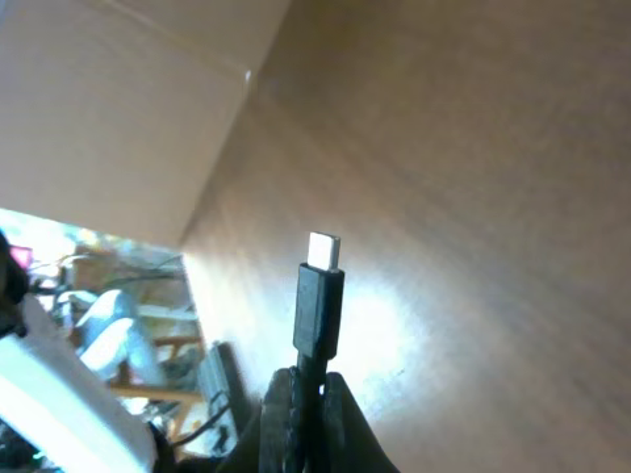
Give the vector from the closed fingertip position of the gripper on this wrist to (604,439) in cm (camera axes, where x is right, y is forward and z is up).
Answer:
(16.3, 14.3, -8.0)

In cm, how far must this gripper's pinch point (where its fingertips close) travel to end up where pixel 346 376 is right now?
33.9

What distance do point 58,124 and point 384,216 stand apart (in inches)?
24.47

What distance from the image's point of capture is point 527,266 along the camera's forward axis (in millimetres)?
299

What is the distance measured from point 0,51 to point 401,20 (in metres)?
0.61

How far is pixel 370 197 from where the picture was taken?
1.496 feet

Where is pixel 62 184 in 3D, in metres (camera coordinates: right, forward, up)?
(-0.470, 0.789, 0.097)

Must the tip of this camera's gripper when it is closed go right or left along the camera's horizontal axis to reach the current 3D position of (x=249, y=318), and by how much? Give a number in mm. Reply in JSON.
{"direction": "left", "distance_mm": 93}

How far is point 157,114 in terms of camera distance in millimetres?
778

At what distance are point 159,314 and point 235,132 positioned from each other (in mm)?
1790

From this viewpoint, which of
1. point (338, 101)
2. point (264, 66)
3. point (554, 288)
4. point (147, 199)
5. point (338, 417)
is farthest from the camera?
point (147, 199)

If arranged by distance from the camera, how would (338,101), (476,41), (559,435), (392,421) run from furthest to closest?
(338,101) > (476,41) > (392,421) > (559,435)

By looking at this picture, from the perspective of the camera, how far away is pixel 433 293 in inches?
14.10

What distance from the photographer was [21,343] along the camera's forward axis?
0.956 feet

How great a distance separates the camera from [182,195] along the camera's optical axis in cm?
87.3

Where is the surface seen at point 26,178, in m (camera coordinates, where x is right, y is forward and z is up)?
(-0.519, 0.763, 0.105)

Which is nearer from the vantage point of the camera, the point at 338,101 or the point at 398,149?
the point at 398,149

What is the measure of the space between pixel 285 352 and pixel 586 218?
0.35 meters

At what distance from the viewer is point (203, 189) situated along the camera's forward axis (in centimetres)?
88.4

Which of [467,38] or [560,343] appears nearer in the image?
[560,343]

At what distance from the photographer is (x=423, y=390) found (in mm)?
342

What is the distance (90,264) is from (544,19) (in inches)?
93.87

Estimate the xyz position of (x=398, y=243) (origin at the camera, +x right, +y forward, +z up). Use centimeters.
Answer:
(7.9, 40.5, -0.7)

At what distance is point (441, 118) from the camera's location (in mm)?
402

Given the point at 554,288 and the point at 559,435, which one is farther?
the point at 554,288

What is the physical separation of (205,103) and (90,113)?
0.20m

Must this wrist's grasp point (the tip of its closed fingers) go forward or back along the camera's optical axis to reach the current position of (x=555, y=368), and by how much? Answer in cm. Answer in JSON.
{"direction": "forward", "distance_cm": 17.3}
